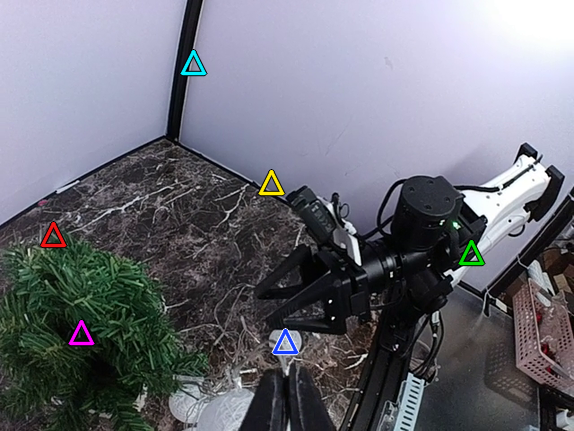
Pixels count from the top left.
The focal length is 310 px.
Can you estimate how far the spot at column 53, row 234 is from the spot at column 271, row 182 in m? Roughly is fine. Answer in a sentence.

From the spot at column 271, row 182 to the spot at column 53, row 234 it is 0.56 m.

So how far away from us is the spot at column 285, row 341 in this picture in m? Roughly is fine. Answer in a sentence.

The distance from the camera to the spot at column 285, row 341 is 0.46 m.

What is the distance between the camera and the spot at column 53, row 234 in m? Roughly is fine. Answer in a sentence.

The depth of the spot at column 53, row 234 is 0.48 m.

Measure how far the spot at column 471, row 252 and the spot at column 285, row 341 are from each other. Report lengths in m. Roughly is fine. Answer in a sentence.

In the real scene, the spot at column 471, row 252 and the spot at column 285, row 341 are separated by 0.30 m, point to point.

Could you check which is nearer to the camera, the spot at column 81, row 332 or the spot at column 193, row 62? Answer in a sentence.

From the camera's viewpoint, the closer of the spot at column 81, row 332 and the spot at column 193, row 62 is the spot at column 81, row 332.

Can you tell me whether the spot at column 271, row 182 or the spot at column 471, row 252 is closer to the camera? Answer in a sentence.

Of the spot at column 271, row 182 and the spot at column 471, row 252, the one in front from the camera's view is the spot at column 471, row 252.

